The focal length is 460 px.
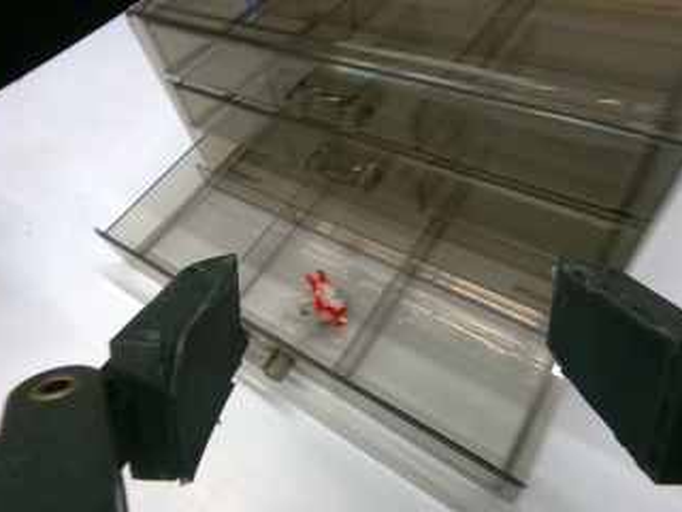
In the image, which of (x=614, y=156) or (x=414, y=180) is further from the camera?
(x=414, y=180)

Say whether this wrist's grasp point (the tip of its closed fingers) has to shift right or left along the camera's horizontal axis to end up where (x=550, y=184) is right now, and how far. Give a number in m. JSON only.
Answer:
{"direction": "right", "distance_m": 0.056}

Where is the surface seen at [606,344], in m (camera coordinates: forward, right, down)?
(0.072, 0.042, 0.014)

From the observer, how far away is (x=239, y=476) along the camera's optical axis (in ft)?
0.61

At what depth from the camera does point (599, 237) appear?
0.497 ft

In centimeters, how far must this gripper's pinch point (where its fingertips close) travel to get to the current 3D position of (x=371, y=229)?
13.5

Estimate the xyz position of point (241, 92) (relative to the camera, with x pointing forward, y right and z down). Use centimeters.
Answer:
(21.3, -4.5, -7.5)

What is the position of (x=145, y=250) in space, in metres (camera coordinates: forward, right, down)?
(0.266, -0.110, -0.003)

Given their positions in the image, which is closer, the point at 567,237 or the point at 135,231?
the point at 567,237

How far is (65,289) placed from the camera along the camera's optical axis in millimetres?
263

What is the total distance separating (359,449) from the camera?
18.4 centimetres

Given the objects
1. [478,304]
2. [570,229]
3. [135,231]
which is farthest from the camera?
[135,231]

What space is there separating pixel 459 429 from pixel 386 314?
5.9 cm

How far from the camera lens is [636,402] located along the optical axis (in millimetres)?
66

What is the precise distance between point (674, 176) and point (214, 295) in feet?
0.40

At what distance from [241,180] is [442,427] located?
185 mm

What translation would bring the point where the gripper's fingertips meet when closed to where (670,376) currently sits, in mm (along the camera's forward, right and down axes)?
(-53, 31, 9)

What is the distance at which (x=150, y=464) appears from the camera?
0.07 metres

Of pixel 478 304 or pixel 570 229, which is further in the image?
pixel 478 304

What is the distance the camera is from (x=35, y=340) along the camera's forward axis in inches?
9.69

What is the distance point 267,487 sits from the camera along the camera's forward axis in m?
0.18

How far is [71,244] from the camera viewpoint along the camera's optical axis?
0.28m

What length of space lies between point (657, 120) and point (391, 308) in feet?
0.42

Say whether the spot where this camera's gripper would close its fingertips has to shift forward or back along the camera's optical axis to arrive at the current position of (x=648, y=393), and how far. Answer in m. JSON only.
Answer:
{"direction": "back", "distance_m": 0.049}

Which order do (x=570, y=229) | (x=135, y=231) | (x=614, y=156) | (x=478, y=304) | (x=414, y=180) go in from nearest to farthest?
(x=614, y=156), (x=570, y=229), (x=414, y=180), (x=478, y=304), (x=135, y=231)

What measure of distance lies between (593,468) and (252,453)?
0.13 m
